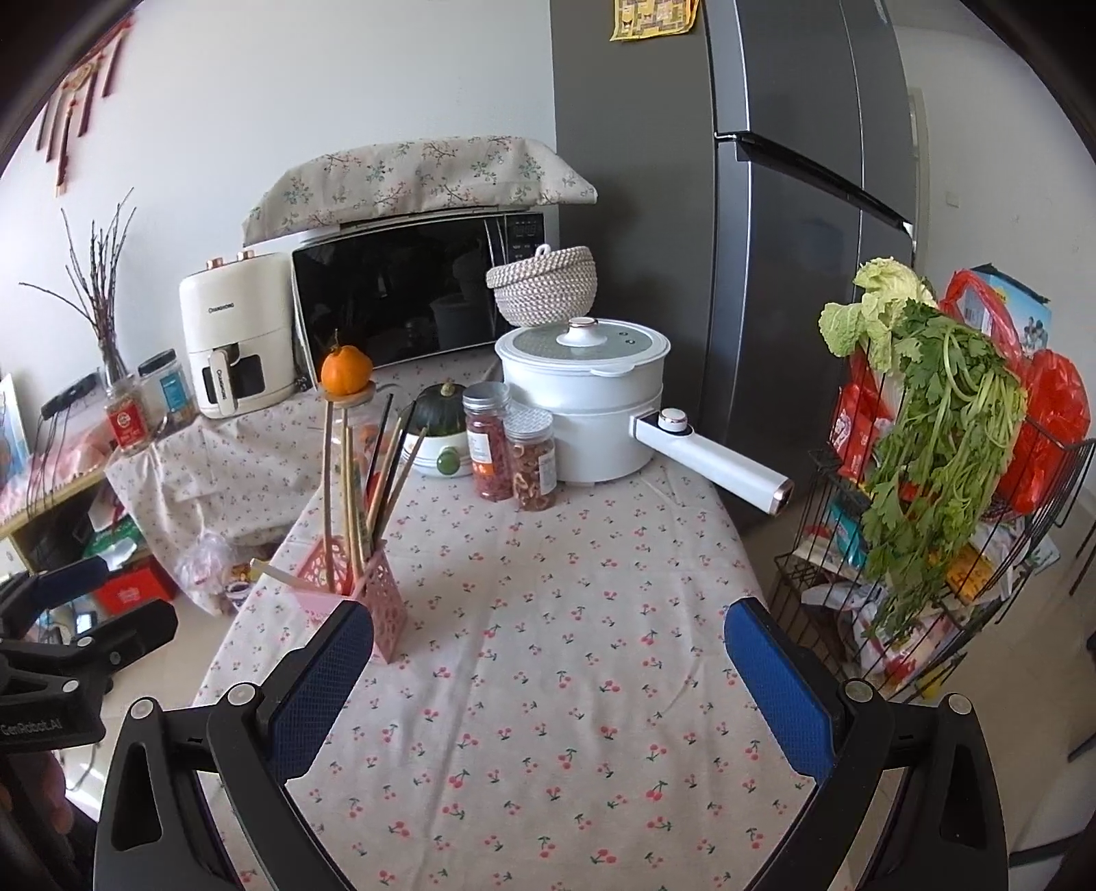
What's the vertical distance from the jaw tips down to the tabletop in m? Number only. 0.234
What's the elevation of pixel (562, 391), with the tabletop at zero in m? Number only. 0.147
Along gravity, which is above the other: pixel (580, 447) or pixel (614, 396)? pixel (614, 396)
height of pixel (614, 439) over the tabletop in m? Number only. 0.080
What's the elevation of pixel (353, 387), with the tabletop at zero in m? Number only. 0.145
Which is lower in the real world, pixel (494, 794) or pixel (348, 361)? pixel (494, 794)
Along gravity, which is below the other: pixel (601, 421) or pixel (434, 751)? pixel (434, 751)
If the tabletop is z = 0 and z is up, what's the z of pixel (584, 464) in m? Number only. 0.045
